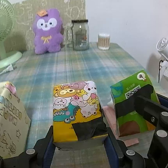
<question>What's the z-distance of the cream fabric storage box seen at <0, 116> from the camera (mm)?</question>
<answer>Roughly 113 mm from the viewpoint.</answer>
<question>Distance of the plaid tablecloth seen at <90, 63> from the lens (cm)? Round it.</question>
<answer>The plaid tablecloth seen at <90, 63> sits about 41 cm away.</answer>
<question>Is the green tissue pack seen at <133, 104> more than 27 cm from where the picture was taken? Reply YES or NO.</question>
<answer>NO.</answer>
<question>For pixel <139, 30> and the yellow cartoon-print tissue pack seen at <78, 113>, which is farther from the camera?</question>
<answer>Pixel <139, 30> sits farther back.</answer>
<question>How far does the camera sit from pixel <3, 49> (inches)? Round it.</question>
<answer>Around 18 in.</answer>
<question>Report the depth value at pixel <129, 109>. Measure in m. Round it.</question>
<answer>Roughly 0.13 m from the viewpoint.</answer>
